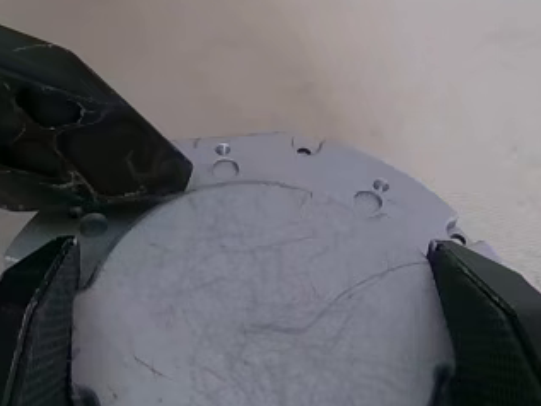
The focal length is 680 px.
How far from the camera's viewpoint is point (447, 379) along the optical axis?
9.8cm

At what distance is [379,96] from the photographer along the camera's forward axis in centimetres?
18.7

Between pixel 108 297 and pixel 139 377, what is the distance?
0.013m

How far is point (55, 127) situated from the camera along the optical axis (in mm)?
100

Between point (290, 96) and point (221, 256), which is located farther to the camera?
point (290, 96)

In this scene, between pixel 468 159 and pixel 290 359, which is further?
pixel 468 159

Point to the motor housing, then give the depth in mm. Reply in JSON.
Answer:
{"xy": [326, 162], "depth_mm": 121}

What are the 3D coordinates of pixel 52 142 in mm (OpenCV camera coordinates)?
(-34, -9, 101)

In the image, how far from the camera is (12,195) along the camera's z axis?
105 millimetres

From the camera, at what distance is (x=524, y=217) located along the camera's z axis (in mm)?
167

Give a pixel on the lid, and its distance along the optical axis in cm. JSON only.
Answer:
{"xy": [241, 352], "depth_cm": 9.3}

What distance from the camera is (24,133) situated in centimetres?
9.9

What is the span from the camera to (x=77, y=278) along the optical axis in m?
0.100

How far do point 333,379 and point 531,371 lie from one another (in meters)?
0.025

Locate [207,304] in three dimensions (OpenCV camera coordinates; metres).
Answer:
(-0.009, 0.014, 0.097)

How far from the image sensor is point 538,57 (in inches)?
7.97

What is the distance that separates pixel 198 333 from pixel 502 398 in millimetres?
38

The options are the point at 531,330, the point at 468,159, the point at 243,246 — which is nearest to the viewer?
the point at 531,330
